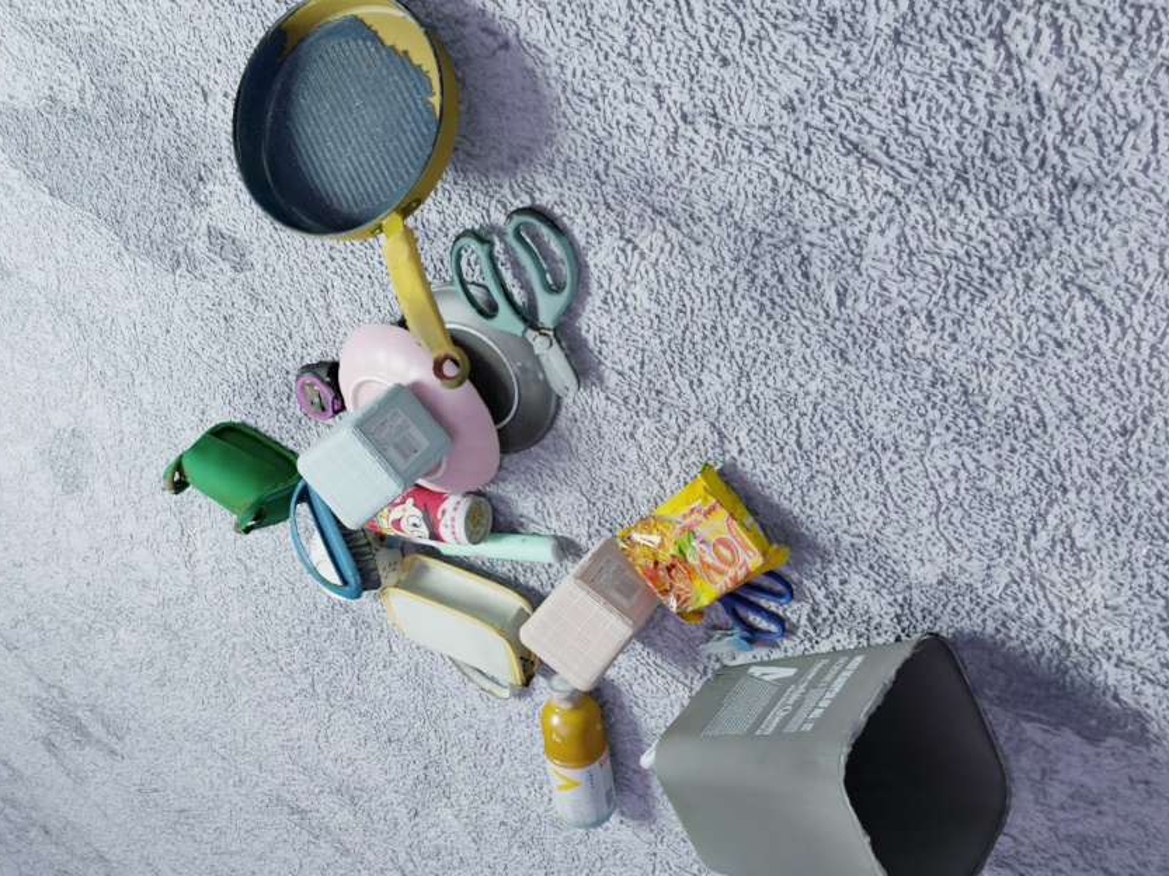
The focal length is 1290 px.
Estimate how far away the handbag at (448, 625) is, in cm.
138.0
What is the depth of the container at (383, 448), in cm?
117.4
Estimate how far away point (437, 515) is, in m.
1.278
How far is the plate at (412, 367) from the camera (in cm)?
122.3
